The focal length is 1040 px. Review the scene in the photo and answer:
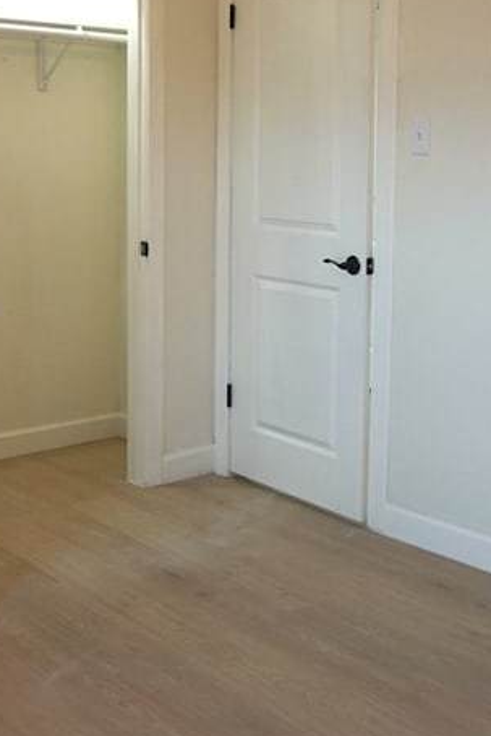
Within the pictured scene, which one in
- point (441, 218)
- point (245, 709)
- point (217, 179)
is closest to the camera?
point (245, 709)

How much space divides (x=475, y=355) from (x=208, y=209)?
136cm

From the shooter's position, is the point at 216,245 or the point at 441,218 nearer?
the point at 441,218

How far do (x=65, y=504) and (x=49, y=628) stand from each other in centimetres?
98

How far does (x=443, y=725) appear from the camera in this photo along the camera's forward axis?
257 centimetres

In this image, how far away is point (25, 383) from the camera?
15.1 ft

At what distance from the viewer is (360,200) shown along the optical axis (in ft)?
11.8

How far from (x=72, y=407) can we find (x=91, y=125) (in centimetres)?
127

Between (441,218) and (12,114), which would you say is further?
(12,114)

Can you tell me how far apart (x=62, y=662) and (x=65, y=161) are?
239 cm

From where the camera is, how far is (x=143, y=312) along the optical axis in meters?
4.09

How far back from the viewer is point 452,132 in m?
3.28

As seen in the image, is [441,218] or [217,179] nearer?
[441,218]

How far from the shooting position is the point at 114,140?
4.66 meters

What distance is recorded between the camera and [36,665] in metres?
2.84

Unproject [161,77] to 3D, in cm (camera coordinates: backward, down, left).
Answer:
(-394, -113, 33)

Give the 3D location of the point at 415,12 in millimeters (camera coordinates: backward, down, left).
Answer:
(-3322, -1181, -565)

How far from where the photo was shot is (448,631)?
303 centimetres

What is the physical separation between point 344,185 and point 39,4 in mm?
1636

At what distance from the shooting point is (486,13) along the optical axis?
3128 mm

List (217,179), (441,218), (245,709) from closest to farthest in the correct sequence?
1. (245,709)
2. (441,218)
3. (217,179)

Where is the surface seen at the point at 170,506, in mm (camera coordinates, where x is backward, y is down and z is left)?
(-3989, 506, 275)

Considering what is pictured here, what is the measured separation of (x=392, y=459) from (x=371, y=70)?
4.45 feet
